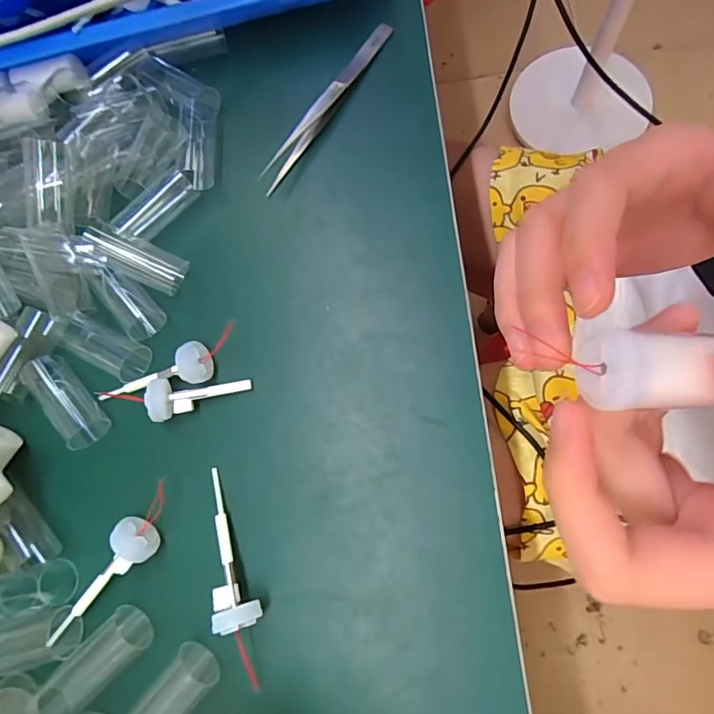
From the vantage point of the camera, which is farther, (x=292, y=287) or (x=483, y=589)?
(x=292, y=287)

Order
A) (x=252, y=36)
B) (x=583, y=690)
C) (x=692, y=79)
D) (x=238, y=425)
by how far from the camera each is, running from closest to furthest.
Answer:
1. (x=238, y=425)
2. (x=252, y=36)
3. (x=583, y=690)
4. (x=692, y=79)

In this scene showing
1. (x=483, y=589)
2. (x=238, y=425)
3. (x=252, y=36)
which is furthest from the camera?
(x=252, y=36)

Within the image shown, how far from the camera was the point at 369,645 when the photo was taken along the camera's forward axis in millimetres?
220

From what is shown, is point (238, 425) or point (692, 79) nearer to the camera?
point (238, 425)

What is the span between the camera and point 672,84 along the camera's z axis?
3.323 feet

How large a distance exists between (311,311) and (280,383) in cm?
4.0

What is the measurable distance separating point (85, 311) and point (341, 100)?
18.6cm

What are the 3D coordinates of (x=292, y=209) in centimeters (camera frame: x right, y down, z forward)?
(-3.6, -8.3, 26.6)

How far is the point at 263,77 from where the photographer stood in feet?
0.99

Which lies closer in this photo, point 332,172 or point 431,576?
point 431,576

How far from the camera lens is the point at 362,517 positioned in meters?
0.23

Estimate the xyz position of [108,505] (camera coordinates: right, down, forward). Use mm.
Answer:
(-124, 73, 255)

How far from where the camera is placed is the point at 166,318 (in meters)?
0.26

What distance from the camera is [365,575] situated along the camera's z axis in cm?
22.6

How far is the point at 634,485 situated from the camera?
5.26 inches

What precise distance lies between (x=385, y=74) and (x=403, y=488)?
24.2cm

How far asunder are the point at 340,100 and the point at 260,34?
0.269ft

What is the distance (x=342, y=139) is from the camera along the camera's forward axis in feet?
0.90

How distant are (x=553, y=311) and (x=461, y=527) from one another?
0.12m

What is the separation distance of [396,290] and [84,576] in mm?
206

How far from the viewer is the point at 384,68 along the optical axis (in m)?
0.28

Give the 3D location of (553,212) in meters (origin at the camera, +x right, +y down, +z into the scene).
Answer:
(0.062, -0.046, 0.147)
